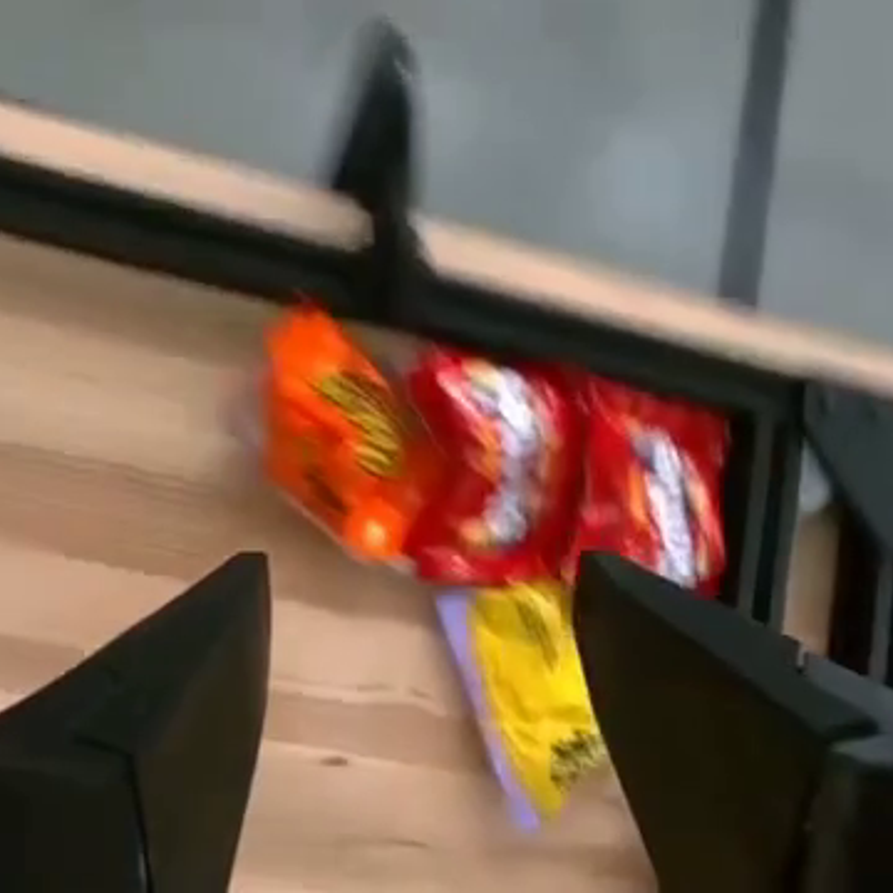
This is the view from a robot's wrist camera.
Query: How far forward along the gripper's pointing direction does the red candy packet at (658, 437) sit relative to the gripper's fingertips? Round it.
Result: 16 cm.
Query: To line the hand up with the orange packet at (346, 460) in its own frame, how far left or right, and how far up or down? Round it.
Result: Left 1 cm, down 4 cm.
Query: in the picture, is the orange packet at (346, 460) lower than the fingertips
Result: No.
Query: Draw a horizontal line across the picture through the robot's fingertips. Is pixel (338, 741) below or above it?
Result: Below.
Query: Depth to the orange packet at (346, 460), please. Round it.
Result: 25 cm.
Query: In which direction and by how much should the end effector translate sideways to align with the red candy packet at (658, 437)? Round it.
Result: Right 9 cm.
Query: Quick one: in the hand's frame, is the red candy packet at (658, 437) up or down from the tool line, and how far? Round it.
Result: Down 4 cm.
